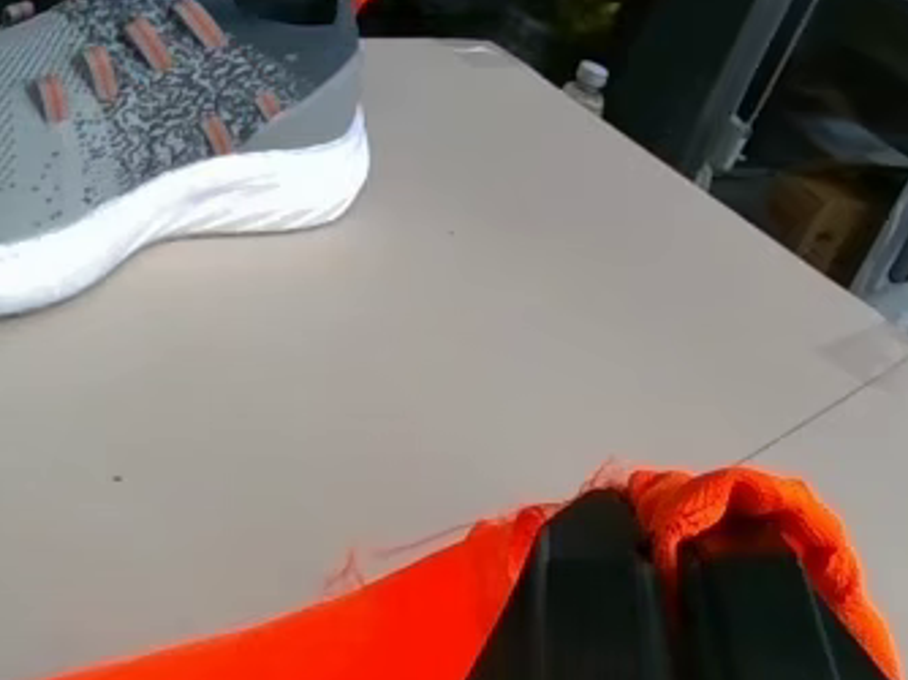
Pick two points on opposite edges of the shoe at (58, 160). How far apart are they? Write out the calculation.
Physical span ~ 8.5 cm
Edge pixels: (19, 26), (94, 281)
Span in pixels = sqrt((94 - 19)**2 + (281 - 26)**2) = 266 px
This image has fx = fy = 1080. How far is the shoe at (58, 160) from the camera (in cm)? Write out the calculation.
Distance from the camera = focal length * physical span / span in pixels = 1080 * 8.5 / 266 = 34.5 cm
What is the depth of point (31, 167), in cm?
33.6
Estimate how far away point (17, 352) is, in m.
0.339
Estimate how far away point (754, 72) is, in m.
1.377
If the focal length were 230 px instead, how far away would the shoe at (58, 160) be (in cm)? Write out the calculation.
Distance from the camera = focal length * physical span / span in pixels = 230 * 8.5 / 266 = 7.3 cm
